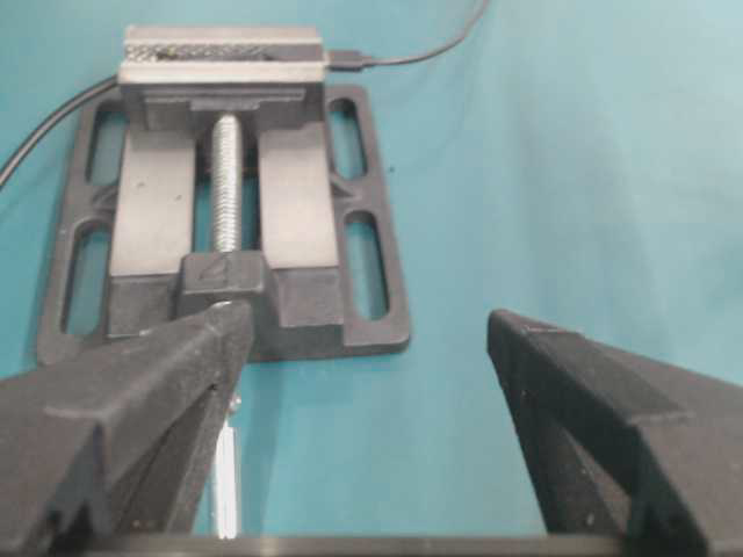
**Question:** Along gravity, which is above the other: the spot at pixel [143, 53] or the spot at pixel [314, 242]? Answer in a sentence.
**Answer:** Of the spot at pixel [143, 53] and the spot at pixel [314, 242], the spot at pixel [143, 53] is higher.

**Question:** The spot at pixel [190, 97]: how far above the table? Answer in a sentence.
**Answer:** The spot at pixel [190, 97] is 4.8 centimetres above the table.

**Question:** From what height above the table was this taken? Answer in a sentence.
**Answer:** The lens's height over the table is 28.9 centimetres.

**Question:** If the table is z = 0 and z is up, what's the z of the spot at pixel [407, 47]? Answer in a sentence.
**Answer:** Measured up from the table, the spot at pixel [407, 47] is at 0.0 centimetres.

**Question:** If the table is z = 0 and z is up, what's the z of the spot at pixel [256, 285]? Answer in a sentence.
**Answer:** Measured up from the table, the spot at pixel [256, 285] is at 5.2 centimetres.

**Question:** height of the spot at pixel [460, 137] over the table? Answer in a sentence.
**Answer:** Relative to the table, the height of the spot at pixel [460, 137] is 0.0 centimetres.

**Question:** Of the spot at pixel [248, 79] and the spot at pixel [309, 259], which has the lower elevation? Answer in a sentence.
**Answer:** Of the spot at pixel [248, 79] and the spot at pixel [309, 259], the spot at pixel [309, 259] is lower.

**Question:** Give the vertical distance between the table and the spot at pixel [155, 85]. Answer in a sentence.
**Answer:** Measured up from the table, the spot at pixel [155, 85] is at 5.3 centimetres.

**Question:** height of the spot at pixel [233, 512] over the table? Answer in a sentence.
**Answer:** The spot at pixel [233, 512] is 3.0 centimetres above the table.

